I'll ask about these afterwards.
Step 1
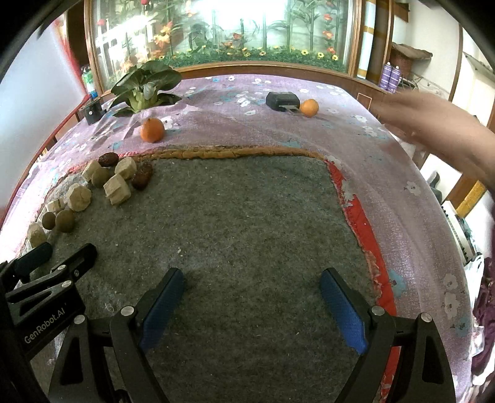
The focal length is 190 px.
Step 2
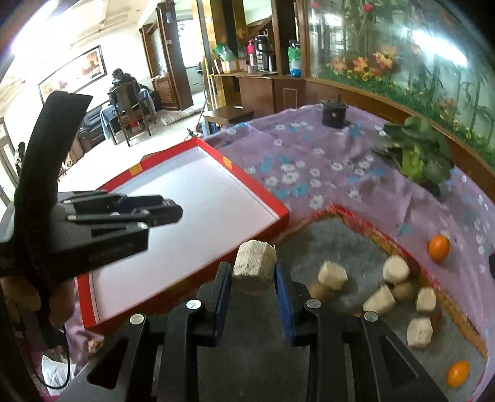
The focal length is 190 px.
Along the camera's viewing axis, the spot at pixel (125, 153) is 2.165 m out.
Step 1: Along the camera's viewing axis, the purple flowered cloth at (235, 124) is 0.218 m out.
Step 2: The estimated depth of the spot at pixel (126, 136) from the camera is 2.334 m.
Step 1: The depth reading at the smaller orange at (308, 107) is 0.259 m.
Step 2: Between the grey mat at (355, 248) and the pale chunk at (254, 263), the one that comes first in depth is the pale chunk.
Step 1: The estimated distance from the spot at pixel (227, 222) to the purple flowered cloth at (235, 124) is 0.144 m.
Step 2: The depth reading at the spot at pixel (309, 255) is 0.185 m.
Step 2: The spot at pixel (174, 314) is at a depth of 0.068 m.
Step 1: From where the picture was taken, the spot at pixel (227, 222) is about 0.140 m away.
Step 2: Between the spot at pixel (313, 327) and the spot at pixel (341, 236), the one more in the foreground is the spot at pixel (313, 327).
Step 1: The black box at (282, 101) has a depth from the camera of 0.268 m.
